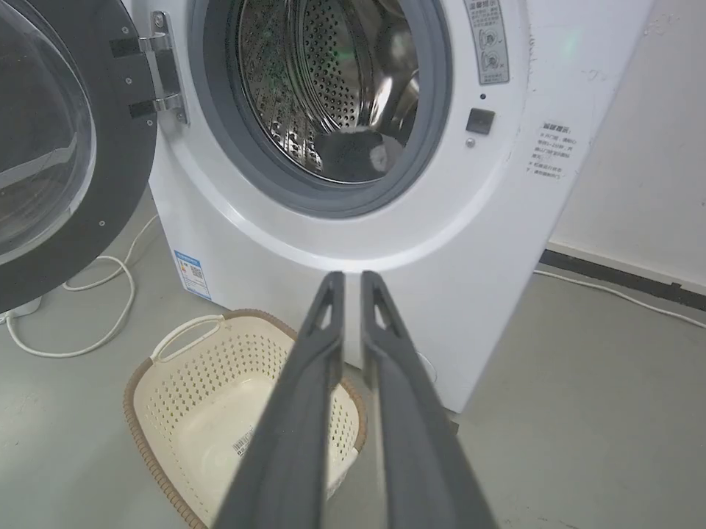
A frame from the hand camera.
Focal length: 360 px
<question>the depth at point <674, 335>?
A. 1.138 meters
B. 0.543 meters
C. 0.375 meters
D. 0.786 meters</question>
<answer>D</answer>
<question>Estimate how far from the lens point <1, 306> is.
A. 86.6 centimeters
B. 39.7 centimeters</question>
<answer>B</answer>
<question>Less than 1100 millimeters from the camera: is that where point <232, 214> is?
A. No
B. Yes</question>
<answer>B</answer>
